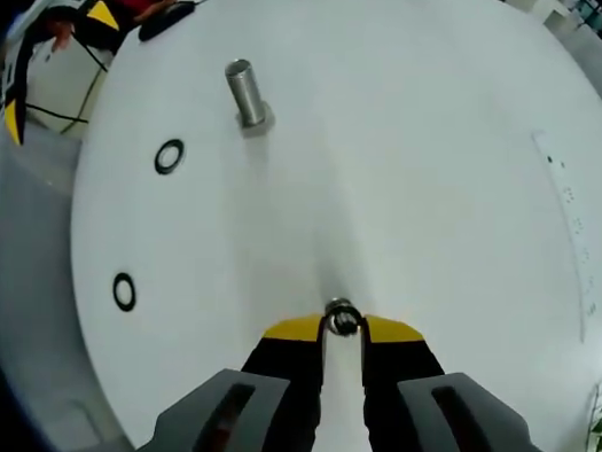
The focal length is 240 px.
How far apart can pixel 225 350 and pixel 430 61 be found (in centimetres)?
35.1

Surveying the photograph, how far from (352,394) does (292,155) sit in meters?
0.188

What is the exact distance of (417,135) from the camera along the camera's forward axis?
0.183m

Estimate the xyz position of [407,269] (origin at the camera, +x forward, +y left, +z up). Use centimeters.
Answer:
(16.1, -7.6, -3.2)

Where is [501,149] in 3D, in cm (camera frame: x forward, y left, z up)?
(17.5, -20.1, 7.6)

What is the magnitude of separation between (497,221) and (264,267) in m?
0.198

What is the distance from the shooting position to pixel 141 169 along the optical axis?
19.7cm

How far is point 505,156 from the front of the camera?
0.173 metres

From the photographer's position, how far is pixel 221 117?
0.657ft

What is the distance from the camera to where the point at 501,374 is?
0.429 feet

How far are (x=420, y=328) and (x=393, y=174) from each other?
0.394 ft

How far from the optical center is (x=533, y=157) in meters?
0.171

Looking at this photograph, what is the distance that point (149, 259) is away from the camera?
0.177 metres

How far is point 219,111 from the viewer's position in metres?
0.202

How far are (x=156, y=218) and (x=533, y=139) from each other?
0.411m

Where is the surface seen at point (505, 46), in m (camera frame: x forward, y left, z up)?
(0.216, -0.340, 0.311)

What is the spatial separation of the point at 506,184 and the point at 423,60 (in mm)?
168

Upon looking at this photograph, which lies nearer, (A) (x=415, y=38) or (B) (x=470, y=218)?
(B) (x=470, y=218)

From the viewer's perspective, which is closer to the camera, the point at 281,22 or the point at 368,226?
the point at 368,226

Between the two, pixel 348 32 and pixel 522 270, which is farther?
pixel 348 32

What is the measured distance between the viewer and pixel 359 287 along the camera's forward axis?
0.162 meters
